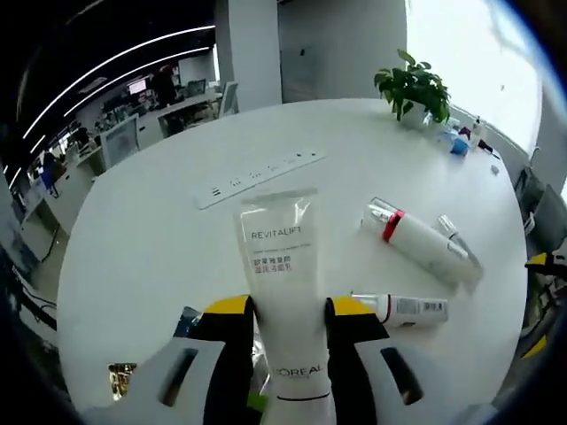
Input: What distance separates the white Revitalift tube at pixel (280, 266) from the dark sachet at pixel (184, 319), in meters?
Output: about 0.152 m
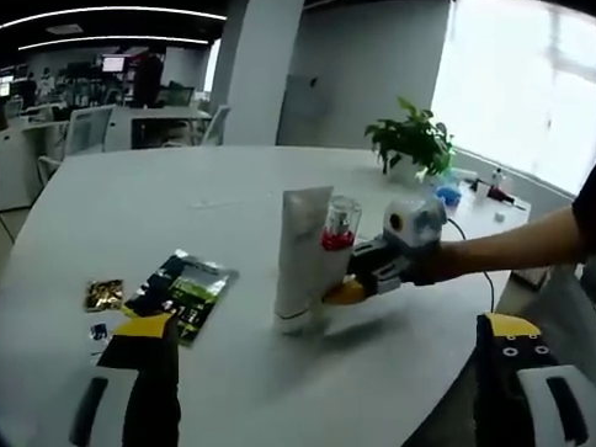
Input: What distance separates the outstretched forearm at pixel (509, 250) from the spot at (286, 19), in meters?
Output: about 3.362 m
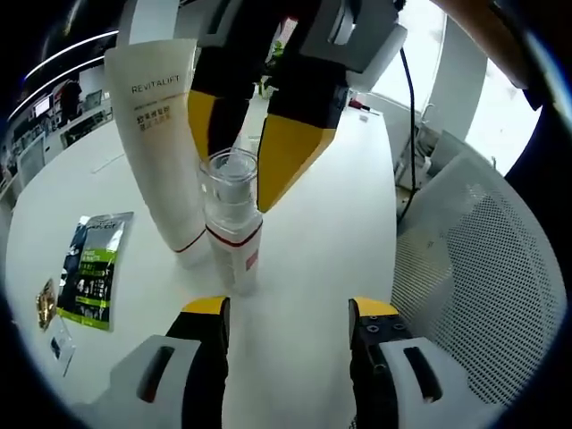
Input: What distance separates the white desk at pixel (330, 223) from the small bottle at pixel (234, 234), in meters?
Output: about 0.166 m
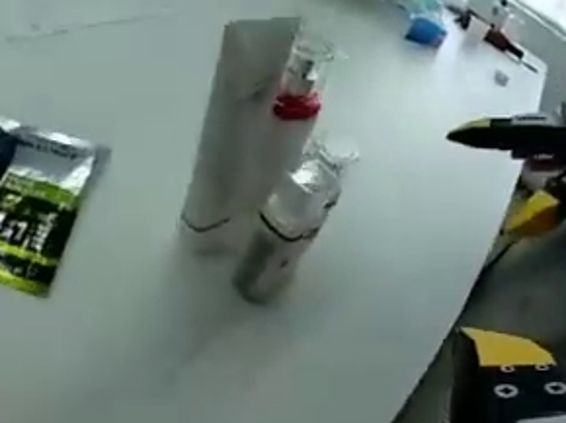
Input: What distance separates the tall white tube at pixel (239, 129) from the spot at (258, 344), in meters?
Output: about 0.149 m
